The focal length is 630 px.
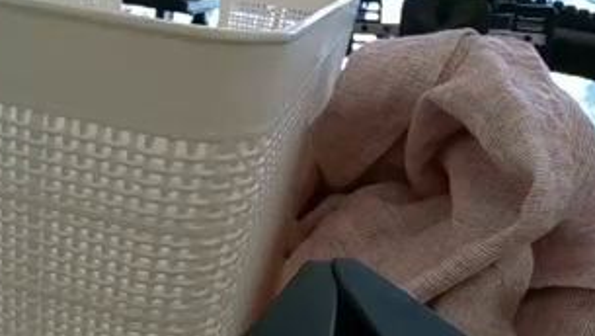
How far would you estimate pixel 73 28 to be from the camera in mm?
134

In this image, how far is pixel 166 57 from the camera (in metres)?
0.135

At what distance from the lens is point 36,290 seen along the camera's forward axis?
0.518 feet

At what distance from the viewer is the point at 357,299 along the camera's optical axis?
8.5 centimetres

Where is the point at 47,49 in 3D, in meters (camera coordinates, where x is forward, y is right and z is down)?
(0.136, -0.055, -0.026)

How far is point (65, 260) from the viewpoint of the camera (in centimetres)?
15.4

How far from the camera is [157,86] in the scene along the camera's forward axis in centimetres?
13.7

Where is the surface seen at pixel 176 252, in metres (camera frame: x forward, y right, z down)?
(0.150, -0.029, 0.020)

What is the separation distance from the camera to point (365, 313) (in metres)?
0.081

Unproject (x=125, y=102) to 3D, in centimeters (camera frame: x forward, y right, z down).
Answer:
(13.9, -3.9, -1.5)

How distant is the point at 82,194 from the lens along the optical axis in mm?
148

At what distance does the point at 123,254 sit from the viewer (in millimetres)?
151
